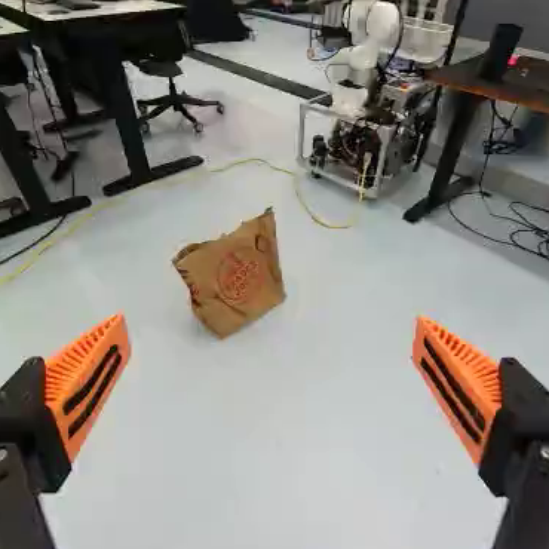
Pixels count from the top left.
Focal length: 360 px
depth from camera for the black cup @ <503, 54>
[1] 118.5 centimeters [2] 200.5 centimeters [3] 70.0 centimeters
1

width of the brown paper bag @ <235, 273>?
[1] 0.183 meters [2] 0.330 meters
2

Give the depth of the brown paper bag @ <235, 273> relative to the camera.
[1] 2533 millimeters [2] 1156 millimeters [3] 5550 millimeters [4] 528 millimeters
2

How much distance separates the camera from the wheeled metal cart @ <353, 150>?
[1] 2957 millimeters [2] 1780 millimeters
2

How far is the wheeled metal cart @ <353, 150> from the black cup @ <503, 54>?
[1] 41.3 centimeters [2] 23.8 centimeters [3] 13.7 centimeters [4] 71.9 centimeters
4

